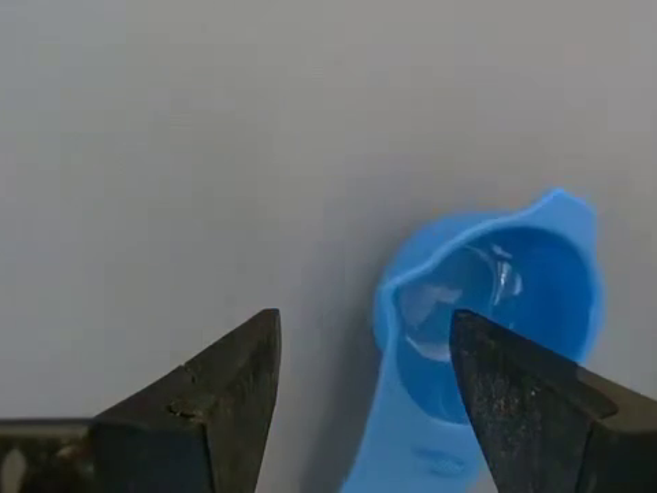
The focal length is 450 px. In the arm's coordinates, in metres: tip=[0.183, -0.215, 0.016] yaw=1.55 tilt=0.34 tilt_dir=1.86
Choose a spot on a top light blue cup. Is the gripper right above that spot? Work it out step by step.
Top light blue cup: pixel (501, 264)
Going straight down, the gripper lands at: (329, 291)
Error right in the picture ~ 0.056 m
Error up in the picture ~ 0.006 m
Picture right, in the arm's axes = (cos(yaw), sin(yaw)) = (cos(1.55), sin(1.55)) = (0.021, 1.000)
Picture up, in the arm's axes = (-sin(yaw), cos(yaw)) = (-1.000, 0.021)
Move = error right * picture right + error up * picture up = 0.056 * (0.021, 1.000) + 0.006 * (-1.000, 0.021) = (-0.005, 0.056) m
New position = tip + move = (0.183, -0.215) + (-0.005, 0.056) = (0.178, -0.159) m
Length of the move = sqrt((-0.005)**2 + 0.056**2) = 0.056 m
Lined up (within 0.02 m)? 0.056 >= 0.02, so no
